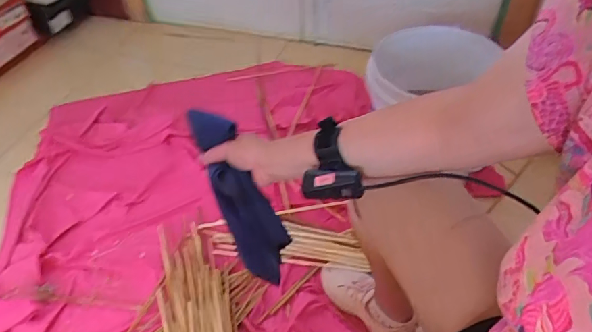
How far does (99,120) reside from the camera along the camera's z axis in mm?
1218

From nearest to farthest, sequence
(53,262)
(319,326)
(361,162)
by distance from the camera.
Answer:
(361,162) → (319,326) → (53,262)

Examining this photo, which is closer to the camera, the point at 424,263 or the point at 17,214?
the point at 424,263

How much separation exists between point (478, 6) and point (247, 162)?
1.11m

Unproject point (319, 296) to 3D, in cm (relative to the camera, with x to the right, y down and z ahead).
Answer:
(4.8, 26.9, 91.0)

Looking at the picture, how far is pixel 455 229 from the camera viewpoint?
20.66 inches

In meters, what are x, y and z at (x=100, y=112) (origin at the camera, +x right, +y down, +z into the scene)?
(-0.542, -0.149, 1.226)

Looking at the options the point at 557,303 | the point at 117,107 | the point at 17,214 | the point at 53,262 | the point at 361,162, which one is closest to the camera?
the point at 557,303

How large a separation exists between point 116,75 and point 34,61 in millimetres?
235

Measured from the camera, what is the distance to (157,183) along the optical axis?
1.14 m

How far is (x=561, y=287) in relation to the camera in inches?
10.64

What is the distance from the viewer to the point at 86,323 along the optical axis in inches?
35.30

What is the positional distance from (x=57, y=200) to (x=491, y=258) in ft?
3.27

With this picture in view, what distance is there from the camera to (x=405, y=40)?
3.242 ft

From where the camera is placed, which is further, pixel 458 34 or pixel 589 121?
pixel 458 34

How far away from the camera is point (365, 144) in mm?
510

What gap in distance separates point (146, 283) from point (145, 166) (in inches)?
13.37

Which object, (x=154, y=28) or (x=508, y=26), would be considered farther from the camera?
(x=154, y=28)

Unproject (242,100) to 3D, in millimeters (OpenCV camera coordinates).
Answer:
(-154, -189, 1265)

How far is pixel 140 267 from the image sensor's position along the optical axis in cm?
96.2

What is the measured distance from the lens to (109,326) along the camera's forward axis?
2.957 ft

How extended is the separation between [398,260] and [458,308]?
0.09 m

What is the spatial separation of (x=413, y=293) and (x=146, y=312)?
587 millimetres
